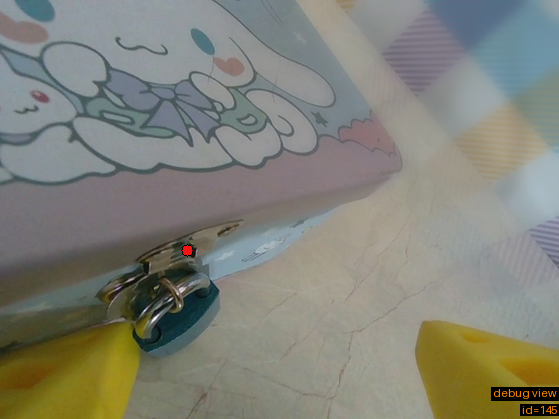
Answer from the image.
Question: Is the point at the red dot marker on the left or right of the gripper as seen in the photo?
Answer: Left.

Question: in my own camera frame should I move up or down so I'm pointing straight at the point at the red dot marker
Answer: Up.

